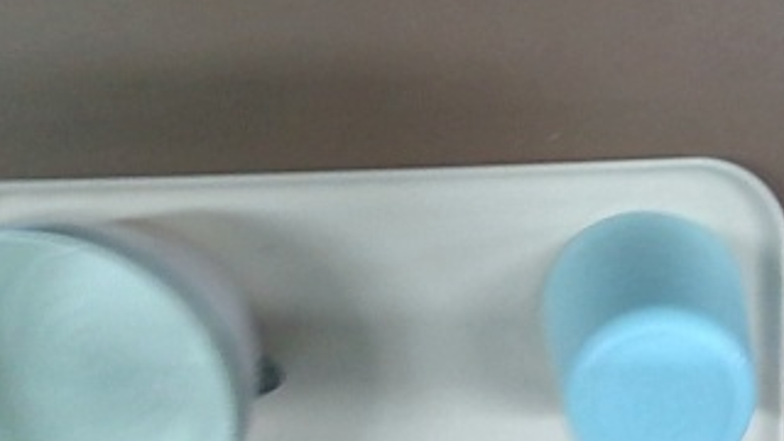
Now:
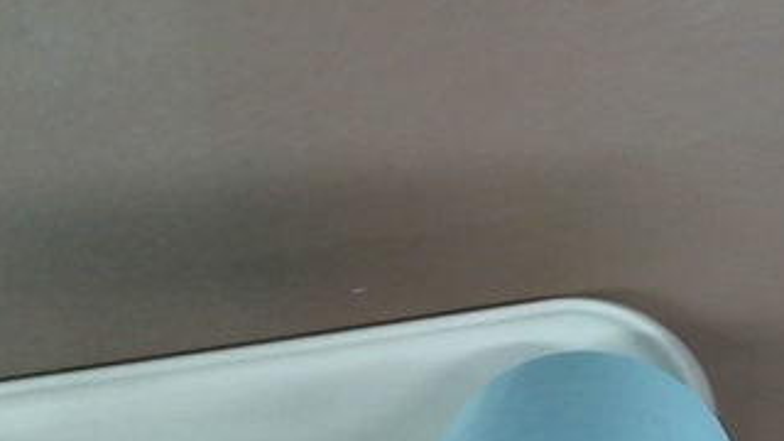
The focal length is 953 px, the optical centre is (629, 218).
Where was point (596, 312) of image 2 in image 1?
[718, 169]
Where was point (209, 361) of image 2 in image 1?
[445, 174]
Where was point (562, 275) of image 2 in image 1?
[697, 143]
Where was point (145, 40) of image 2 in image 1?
out of view
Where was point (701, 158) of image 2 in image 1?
out of view
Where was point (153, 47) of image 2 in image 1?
out of view
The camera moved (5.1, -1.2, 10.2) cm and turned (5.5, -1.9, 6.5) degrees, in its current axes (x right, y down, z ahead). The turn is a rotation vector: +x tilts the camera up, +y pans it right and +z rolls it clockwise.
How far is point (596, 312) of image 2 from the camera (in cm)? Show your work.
Same point in image 1: (718, 169)
Lens distortion: small
Corrected for the turn = (718, 169) rotated by (-5.5, 1.9, -6.5) degrees = (749, 249)
Parallax in x = 749 − 596 = 153 px
Pixels from centre = 749 − 629 = 120 px
Depth = (focal length × move right − pixels from centre × move ahead) / parallax = (953 × 5.1 − 120 × 10.2) / 153 = (4860.3 − 1224) / 153 = 3636.3 / 153 = 23.8 cm
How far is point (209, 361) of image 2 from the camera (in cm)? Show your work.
Same point in image 1: (445, 174)
Lens distortion: small
Corrected for the turn = (445, 174) rotated by (-5.5, 1.9, -6.5) degrees = (479, 285)
Parallax in x = 479 − 209 = 270 px
Pixels from centre = 479 − 629 = -150 px
Depth = (focal length × move right − pixels from centre × move ahead) / parallax = (953 × 5.1 − (-150) × 10.2) / 270 = (4860.3 − (-1530)) / 270 = 6390.3 / 270 = 23.7 cm
